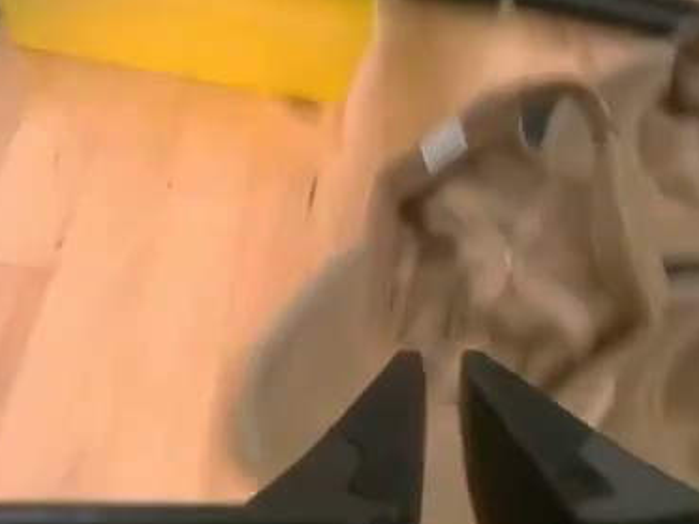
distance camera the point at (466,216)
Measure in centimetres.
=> approx. 36.5 cm
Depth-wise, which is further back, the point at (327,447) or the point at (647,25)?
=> the point at (647,25)
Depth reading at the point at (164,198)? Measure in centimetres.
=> approx. 37.6 cm
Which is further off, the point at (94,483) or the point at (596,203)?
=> the point at (596,203)
